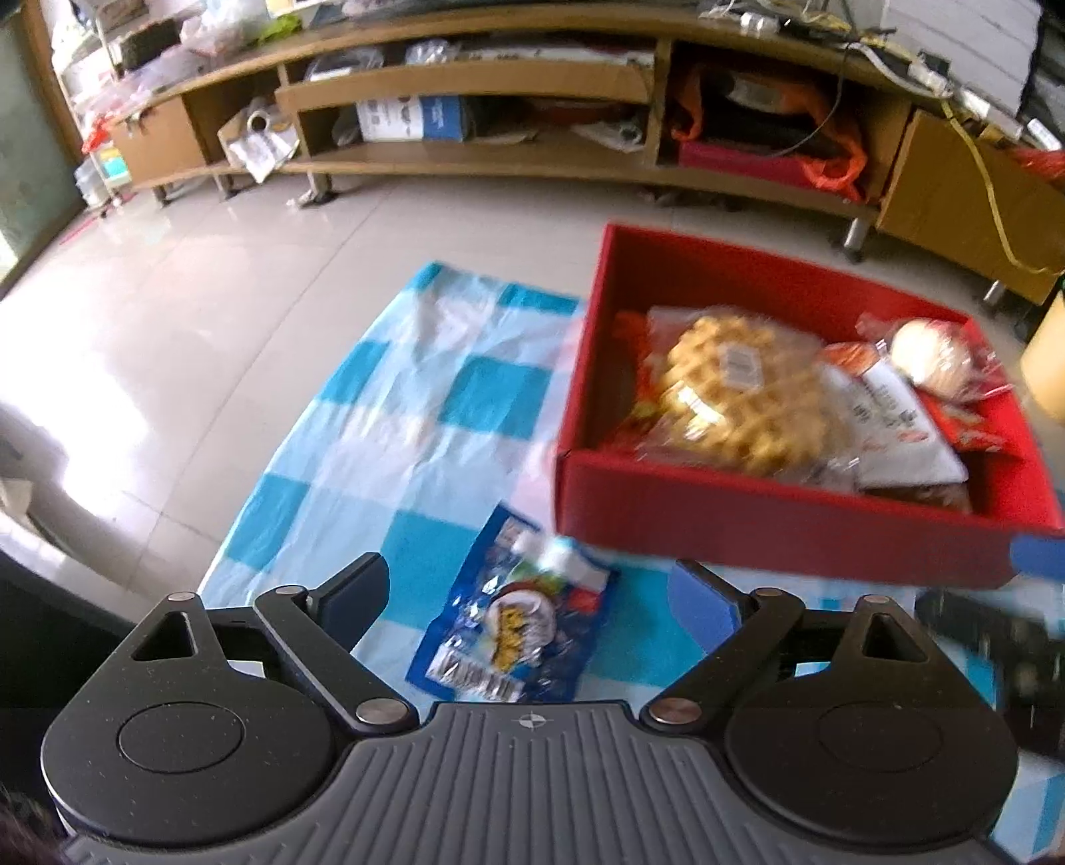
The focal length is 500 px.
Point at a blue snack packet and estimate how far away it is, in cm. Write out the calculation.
Pixel: (520, 626)
Edge pixels: (450, 590), (586, 663)
Apparent size = sqrt((586 - 450)**2 + (663 - 590)**2) = 154 px
Real size ~ 6.7 cm
Depth = focal length * real size / apparent size = 500 * 6.7 / 154 = 21.8 cm
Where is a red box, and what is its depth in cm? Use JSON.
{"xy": [766, 533], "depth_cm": 19.1}
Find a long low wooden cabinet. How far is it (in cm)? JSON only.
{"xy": [466, 87], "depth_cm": 63.9}
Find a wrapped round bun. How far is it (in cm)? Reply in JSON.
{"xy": [932, 353], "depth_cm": 23.0}
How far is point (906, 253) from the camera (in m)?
0.797
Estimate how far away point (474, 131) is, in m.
0.795
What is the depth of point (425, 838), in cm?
3.8
